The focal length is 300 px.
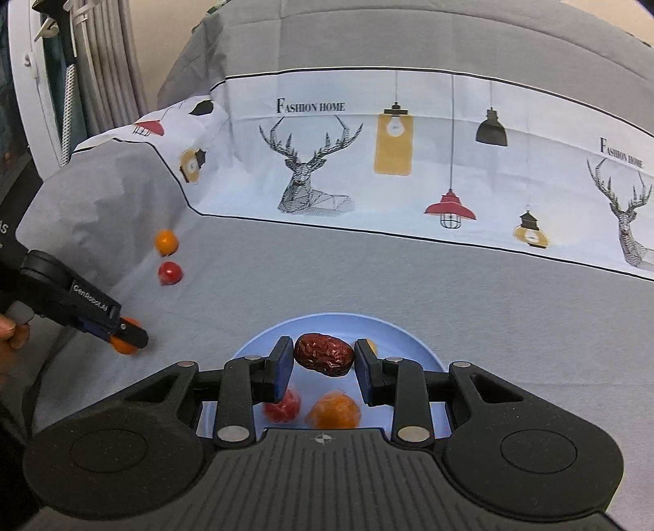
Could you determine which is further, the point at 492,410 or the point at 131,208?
the point at 131,208

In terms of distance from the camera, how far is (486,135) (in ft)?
1.36

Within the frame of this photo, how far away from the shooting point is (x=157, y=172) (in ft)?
1.34

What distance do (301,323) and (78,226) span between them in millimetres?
313

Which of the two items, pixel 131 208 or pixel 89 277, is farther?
pixel 131 208

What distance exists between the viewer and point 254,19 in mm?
438

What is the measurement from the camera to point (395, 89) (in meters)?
0.44

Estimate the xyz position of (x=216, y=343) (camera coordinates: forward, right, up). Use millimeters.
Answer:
(297, -113, -73)

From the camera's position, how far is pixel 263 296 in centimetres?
34.6

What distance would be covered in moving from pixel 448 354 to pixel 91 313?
0.31 m

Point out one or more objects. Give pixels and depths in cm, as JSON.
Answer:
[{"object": "wrinkled red date", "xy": [324, 354], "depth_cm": 13.5}, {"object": "blue plate", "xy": [406, 338], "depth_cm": 26.3}]

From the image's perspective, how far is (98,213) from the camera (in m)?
0.32

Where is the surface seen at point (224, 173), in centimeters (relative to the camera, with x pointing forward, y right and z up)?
(55.1, -19.7, 19.5)

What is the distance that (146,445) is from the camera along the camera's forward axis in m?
0.05

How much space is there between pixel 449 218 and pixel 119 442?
457 mm

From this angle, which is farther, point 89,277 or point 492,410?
point 89,277

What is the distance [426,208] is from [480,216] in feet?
0.29

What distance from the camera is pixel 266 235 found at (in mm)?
437
